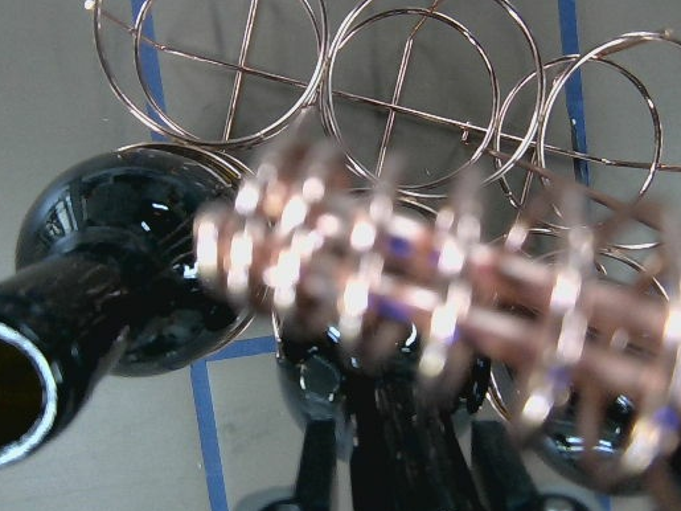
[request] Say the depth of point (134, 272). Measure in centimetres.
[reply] 13.9 centimetres.
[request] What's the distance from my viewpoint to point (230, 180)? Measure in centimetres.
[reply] 22.4 centimetres.
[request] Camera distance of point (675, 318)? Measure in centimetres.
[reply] 14.8 centimetres.
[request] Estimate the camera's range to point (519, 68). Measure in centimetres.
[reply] 34.4 centimetres.
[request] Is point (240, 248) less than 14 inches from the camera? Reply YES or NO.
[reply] YES.
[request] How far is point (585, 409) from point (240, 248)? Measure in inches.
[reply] 4.8 inches.
